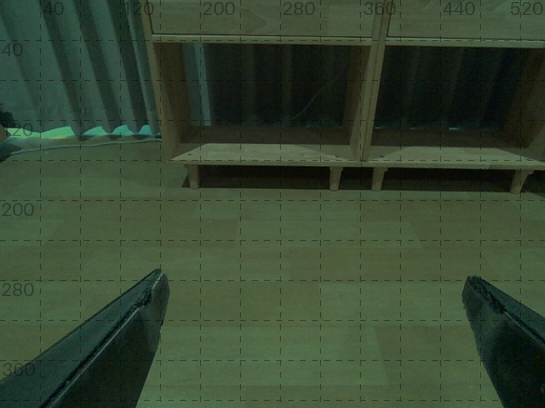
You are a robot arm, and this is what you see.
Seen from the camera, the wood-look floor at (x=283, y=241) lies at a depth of 37.9 inches.
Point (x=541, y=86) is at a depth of 47.3 inches.
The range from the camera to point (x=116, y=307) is 3.3 inches.
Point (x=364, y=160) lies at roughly 46.0 inches from the camera.
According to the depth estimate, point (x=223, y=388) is 24.4 inches from the camera.
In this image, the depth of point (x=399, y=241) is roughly 38.0 inches.
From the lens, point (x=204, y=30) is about 36.3 inches away.
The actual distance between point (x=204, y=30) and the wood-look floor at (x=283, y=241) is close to 22.2 inches.
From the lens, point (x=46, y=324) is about 28.6 inches away.
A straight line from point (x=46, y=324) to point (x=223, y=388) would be 15.0 inches long.
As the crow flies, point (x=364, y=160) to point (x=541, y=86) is 25.7 inches.
